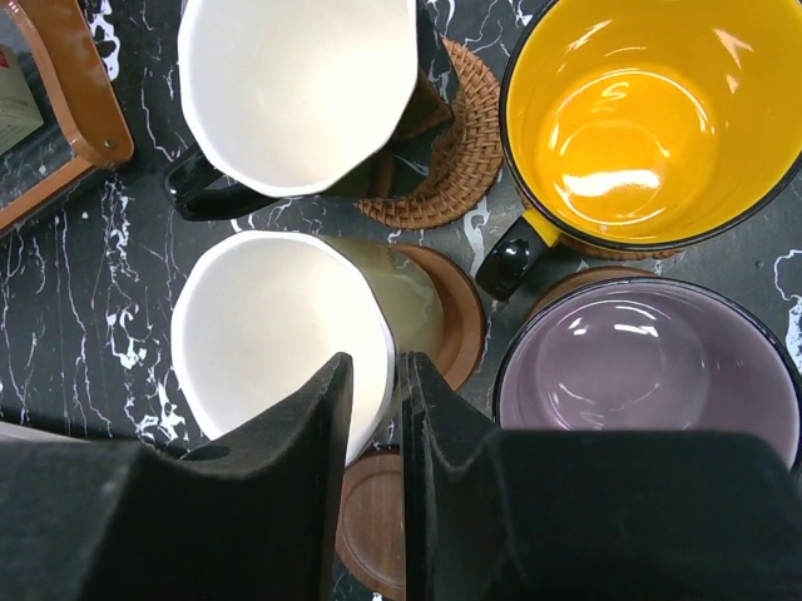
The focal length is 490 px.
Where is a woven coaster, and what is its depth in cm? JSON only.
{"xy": [464, 174], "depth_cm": 24.8}
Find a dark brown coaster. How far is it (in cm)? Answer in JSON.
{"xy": [464, 316], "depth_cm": 25.3}
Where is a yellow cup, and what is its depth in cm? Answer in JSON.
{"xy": [653, 122], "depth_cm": 21.3}
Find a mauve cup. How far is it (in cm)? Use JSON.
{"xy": [630, 353], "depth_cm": 22.7}
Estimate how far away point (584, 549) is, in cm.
2.9
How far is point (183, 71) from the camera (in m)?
0.161
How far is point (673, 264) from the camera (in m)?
0.228
